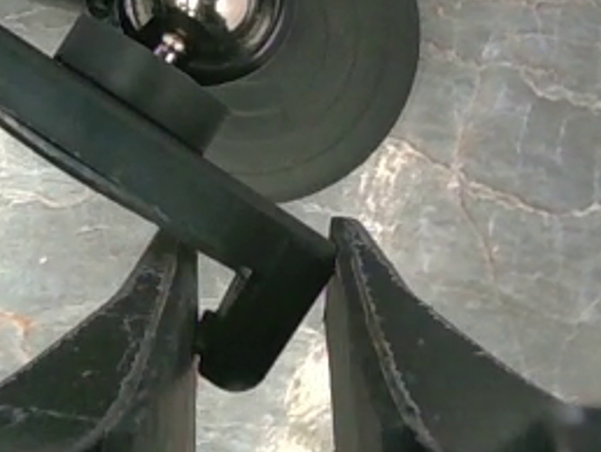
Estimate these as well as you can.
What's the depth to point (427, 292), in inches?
12.6 in
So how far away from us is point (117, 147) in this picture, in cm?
12.4 cm
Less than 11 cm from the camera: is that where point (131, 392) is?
yes
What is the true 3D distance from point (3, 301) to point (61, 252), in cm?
2.7 cm
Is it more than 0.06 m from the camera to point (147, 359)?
yes
